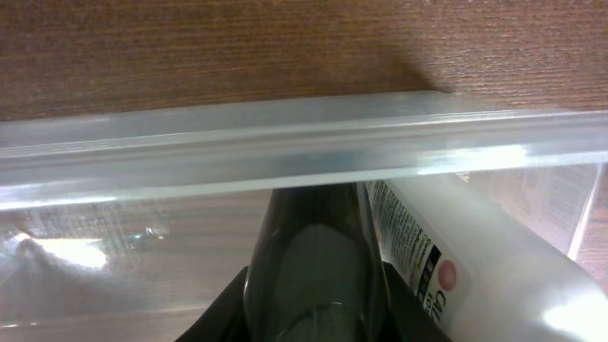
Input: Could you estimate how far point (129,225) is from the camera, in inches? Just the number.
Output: 6.1
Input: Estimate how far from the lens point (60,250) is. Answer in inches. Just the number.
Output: 6.2
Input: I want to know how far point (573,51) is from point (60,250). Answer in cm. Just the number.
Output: 26.5
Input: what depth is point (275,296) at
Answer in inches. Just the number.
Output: 3.0
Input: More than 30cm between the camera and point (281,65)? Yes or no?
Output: no
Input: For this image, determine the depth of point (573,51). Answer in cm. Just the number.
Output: 13.6
